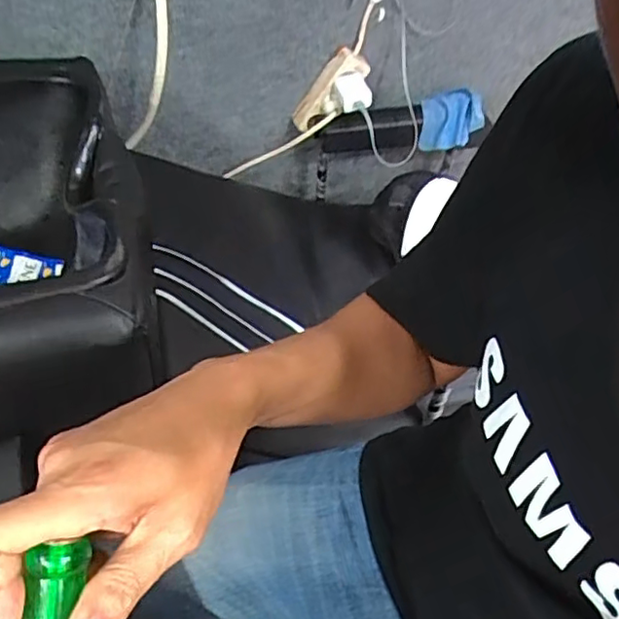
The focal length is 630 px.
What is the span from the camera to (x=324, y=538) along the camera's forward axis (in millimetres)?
618

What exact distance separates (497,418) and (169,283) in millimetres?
545

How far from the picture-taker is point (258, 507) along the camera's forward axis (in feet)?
2.174

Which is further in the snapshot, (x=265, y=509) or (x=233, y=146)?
(x=233, y=146)

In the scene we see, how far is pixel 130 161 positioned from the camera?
863mm

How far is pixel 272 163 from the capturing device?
45.23 inches

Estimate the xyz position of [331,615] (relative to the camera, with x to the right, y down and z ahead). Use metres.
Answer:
(0.020, 0.283, 0.583)

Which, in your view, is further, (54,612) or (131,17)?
(131,17)

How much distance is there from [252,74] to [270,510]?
29.11 inches

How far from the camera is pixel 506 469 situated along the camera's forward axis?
12.86 inches

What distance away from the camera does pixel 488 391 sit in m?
0.349

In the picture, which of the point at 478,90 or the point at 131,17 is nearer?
the point at 131,17

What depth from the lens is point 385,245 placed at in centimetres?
104.7

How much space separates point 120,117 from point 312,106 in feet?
1.056

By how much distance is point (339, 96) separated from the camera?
3.535ft

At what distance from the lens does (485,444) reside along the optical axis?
34.7 centimetres

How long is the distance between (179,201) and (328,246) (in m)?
0.247

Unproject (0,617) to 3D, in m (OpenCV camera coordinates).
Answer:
(-0.126, 0.125, 0.256)

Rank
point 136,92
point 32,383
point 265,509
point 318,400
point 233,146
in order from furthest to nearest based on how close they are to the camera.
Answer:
point 233,146
point 136,92
point 265,509
point 32,383
point 318,400

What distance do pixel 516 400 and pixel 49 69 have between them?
77.5 cm

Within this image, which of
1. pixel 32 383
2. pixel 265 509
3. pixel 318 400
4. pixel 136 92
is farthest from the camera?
pixel 136 92

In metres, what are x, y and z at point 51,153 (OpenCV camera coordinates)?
(-0.354, -0.214, 0.863)

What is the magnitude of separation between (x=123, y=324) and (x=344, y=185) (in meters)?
0.790
